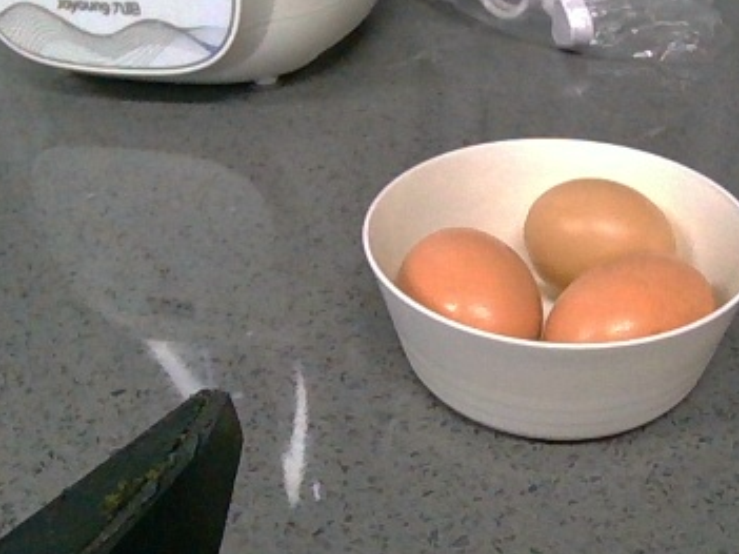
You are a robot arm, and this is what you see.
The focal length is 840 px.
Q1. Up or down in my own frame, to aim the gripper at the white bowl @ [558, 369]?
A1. Shift down.

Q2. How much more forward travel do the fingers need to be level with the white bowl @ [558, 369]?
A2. Around 8.8 cm forward.

